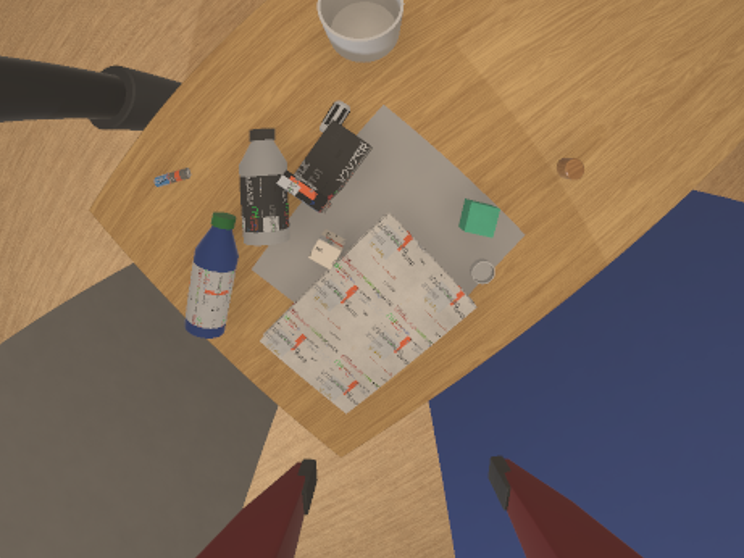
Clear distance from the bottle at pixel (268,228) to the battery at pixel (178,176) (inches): 3
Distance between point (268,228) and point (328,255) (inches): 3
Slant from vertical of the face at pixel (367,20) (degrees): 90
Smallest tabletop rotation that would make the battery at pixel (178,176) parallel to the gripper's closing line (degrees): 8
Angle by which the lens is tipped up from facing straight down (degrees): 18
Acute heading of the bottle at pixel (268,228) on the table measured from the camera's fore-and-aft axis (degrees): 3
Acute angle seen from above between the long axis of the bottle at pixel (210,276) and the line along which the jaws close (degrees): 71
